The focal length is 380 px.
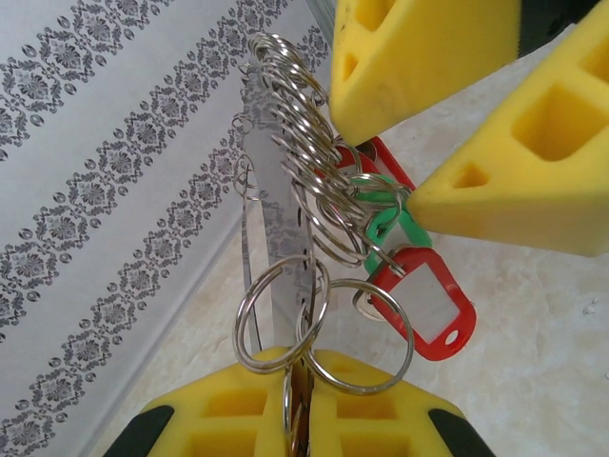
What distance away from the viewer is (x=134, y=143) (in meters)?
0.554

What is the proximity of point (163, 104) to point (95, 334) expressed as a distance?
1.178ft

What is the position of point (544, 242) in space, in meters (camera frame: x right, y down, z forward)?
(0.048, 0.002, 0.072)

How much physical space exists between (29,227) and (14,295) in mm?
88

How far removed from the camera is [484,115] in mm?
493

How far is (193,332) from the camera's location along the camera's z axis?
0.541 metres

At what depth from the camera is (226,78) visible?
651 mm

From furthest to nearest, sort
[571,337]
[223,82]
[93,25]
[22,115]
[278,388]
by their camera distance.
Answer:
[223,82] > [93,25] > [22,115] > [571,337] > [278,388]

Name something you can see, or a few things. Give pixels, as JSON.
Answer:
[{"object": "red tag", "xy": [429, 307]}, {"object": "keys", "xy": [390, 232]}]

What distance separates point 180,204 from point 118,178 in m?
0.103

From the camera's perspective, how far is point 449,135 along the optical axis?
0.505 m

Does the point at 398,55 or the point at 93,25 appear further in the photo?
the point at 93,25

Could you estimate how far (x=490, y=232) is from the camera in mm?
75

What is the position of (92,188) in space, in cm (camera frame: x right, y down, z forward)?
(-28.7, -6.0, 52.0)

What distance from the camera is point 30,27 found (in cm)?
45.7

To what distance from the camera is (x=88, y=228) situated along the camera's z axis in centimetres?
52.0

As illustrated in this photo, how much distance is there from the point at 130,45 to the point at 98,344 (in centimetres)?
43.7

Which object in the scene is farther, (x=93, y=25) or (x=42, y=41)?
(x=93, y=25)
